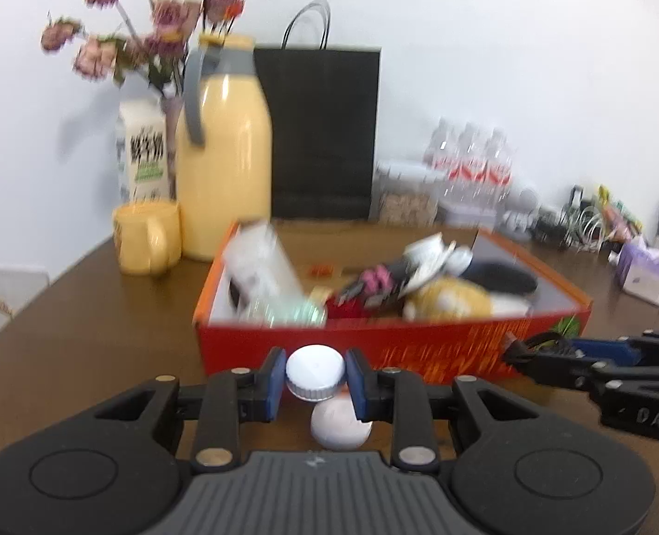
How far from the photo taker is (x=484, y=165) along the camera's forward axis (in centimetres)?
64.7

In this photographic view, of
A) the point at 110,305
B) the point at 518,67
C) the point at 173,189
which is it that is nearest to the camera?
the point at 110,305

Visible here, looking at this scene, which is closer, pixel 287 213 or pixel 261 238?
pixel 261 238

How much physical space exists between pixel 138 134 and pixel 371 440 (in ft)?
1.720

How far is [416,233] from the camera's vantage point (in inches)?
17.29

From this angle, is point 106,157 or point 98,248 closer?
point 98,248

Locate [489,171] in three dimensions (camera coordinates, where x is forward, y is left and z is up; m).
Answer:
(0.650, -0.336, 0.200)

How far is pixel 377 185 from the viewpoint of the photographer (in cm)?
60.6

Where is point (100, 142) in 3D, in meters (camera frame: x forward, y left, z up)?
(0.611, 0.504, 0.281)

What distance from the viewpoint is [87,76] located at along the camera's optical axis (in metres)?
0.367

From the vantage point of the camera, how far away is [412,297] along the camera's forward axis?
335mm

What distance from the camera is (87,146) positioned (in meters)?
0.609

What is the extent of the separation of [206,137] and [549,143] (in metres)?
0.757

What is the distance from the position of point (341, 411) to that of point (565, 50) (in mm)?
932

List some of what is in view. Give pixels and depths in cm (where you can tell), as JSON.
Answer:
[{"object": "red cardboard box", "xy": [366, 351]}, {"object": "white round disc", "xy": [340, 427], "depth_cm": 20.2}, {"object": "yellow thermos jug", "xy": [224, 165], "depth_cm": 42.0}, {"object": "purple tissue pack", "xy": [647, 277]}, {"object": "white bottle cap", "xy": [316, 372], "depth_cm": 13.0}, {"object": "black paper bag", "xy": [324, 133], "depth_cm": 55.0}]

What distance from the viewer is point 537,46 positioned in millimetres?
579

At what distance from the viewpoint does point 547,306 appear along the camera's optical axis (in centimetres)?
30.7

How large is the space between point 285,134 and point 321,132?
0.061 metres
